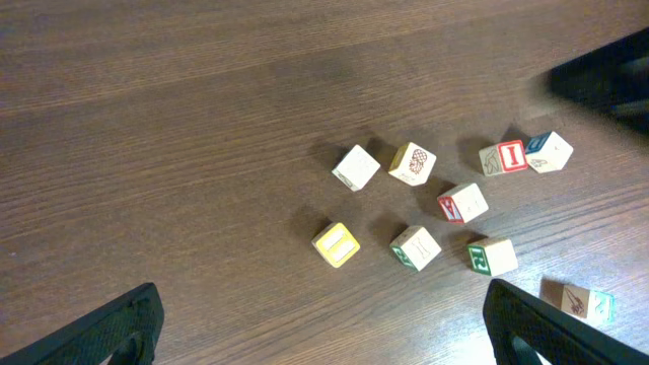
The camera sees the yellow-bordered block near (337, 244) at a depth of 29.2 cm.
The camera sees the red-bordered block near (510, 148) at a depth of 33.4 cm.
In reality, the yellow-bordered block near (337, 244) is 3.2 cm wide.
